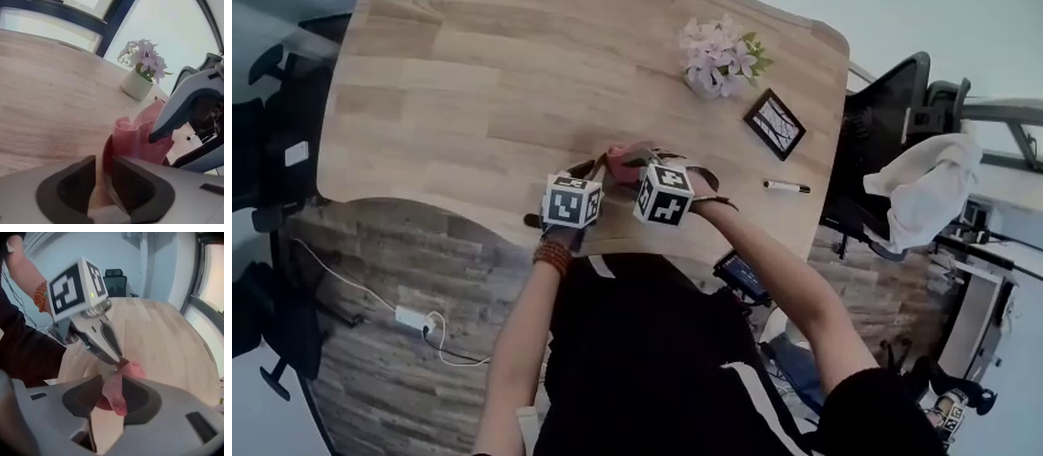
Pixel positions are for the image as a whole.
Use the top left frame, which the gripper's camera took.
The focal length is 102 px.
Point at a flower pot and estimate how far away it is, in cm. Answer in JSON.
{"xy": [138, 79], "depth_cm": 32.3}
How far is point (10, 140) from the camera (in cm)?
10.2
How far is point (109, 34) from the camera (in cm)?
67.3
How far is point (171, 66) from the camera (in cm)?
99.6
